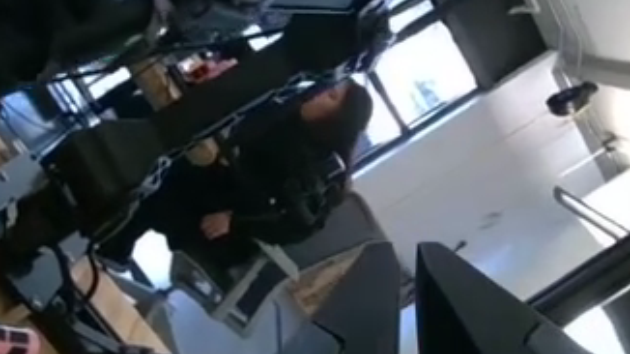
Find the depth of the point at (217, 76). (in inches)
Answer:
22.7 in
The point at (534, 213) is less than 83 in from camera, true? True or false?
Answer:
False
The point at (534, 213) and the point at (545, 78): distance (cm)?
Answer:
111.8 cm
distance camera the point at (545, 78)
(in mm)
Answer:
5040 mm
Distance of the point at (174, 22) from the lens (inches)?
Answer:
13.2 in
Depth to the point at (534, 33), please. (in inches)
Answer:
200.2 in
